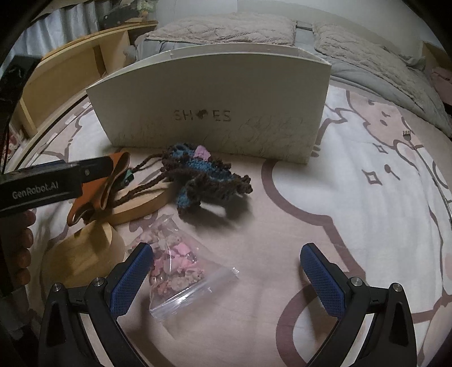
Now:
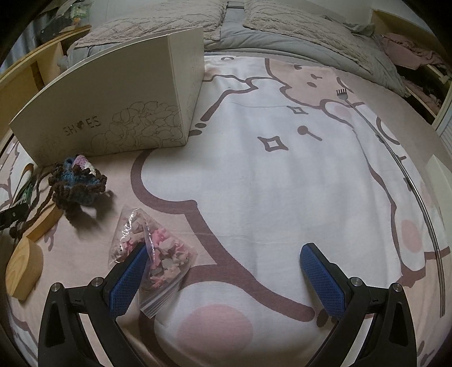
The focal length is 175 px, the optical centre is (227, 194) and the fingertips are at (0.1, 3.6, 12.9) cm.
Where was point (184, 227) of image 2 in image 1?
[323, 237]
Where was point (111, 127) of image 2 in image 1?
[242, 127]
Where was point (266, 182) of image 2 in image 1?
[374, 210]
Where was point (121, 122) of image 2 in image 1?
[257, 126]
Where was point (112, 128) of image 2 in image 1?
[243, 129]
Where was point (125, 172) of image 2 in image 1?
[254, 176]
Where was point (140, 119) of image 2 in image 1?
[278, 129]
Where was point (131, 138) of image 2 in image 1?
[259, 144]
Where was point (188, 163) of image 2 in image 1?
[316, 182]
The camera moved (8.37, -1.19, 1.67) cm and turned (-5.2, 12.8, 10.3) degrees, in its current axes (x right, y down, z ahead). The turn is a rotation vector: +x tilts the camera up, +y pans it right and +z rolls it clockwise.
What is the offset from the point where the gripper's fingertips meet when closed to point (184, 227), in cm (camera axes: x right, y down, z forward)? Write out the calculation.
In image 1: (323, 237)
Lens distortion: too large to triangulate
Depth ≈ 12.1 cm
Right of the camera ≈ -3.1 cm
Down from the camera ≈ 2.4 cm
From the fingertips = (right, down, depth) − fingertips = (-3.1, 2.4, 12.1) − (0.1, 3.6, 12.9) = (-3.2, -1.2, -0.8) cm
If I closed now, would that point be between the fingertips? maybe
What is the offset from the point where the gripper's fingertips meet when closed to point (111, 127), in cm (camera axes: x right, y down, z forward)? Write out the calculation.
In image 1: (242, 127)
Lens distortion: too large to triangulate
Depth ≈ 14.0 cm
Right of the camera ≈ -11.8 cm
Down from the camera ≈ -6.8 cm
From the fingertips = (right, down, depth) − fingertips = (-11.8, -6.8, 14.0) − (0.1, 3.6, 12.9) = (-11.9, -10.4, 1.1) cm
If I closed now, would that point be between the fingertips? no
